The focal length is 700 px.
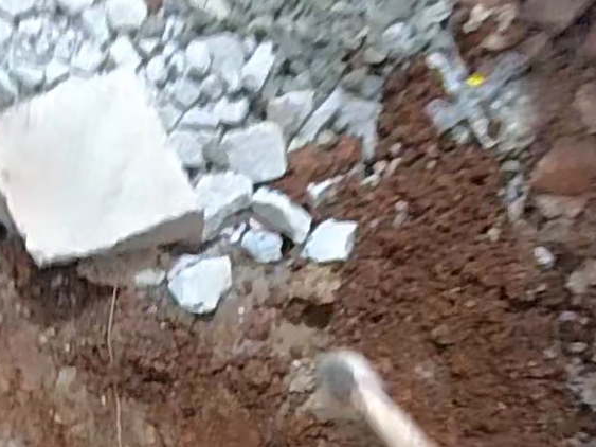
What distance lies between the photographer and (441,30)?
0.943 meters

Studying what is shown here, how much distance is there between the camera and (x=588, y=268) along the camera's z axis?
931mm

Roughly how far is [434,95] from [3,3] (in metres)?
0.575

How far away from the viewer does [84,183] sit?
798 mm

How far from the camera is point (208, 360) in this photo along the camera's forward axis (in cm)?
87.1

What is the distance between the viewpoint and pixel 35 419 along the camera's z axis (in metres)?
0.879

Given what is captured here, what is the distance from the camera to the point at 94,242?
2.617 feet

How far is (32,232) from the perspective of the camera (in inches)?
30.71

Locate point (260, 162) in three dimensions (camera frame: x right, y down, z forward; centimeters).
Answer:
(-4.8, -7.8, 90.5)

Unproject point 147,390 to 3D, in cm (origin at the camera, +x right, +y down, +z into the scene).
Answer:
(-18.8, 20.9, 87.6)

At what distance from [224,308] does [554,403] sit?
0.433 metres

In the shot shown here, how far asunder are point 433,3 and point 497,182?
25.3 centimetres

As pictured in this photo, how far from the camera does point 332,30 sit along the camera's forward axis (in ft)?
2.983

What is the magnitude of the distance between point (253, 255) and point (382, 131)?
0.783 ft

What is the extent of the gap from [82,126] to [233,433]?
1.358ft

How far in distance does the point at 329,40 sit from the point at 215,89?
0.161 metres

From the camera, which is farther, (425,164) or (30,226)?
(425,164)

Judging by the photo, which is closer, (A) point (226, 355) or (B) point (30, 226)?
(B) point (30, 226)

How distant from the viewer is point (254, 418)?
0.884m

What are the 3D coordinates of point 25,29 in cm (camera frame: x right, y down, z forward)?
(-35.2, -25.2, 90.3)
